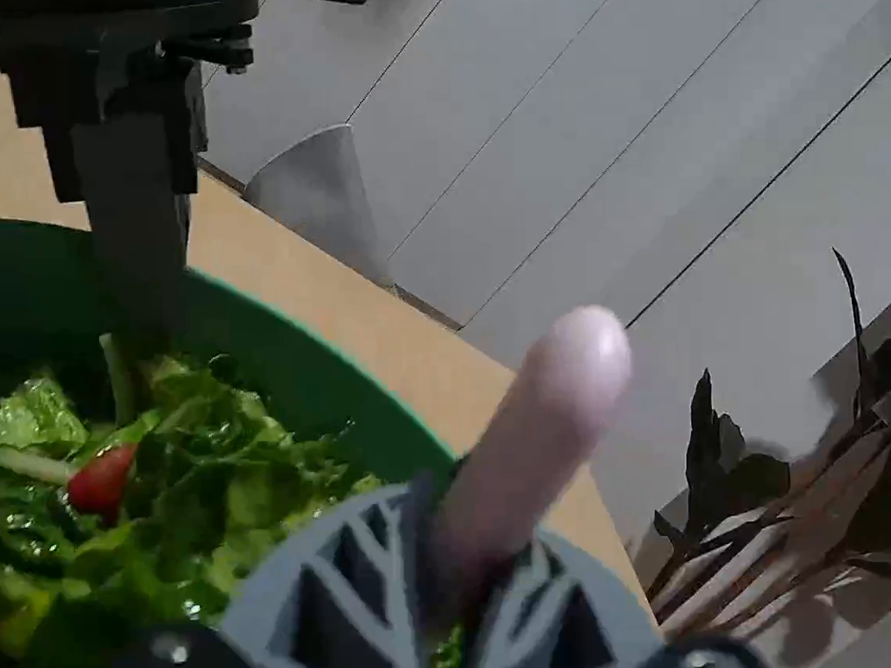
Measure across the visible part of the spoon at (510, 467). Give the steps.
Real size ≈ 1.3 cm
Edges: (476, 441), (556, 502)
Size in pixels = sqrt((556 - 476)^2 + (502 - 441)^2) = 101 px
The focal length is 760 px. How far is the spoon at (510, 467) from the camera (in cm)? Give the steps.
Depth = focal length * real size / size in pixels = 760 * 1.3 / 101 = 9.8 cm
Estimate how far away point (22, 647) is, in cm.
14.2
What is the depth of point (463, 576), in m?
0.100
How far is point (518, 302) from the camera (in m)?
2.598
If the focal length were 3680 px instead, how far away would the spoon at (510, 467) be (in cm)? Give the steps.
Depth = focal length * real size / size in pixels = 3680 * 1.3 / 101 = 47.4 cm
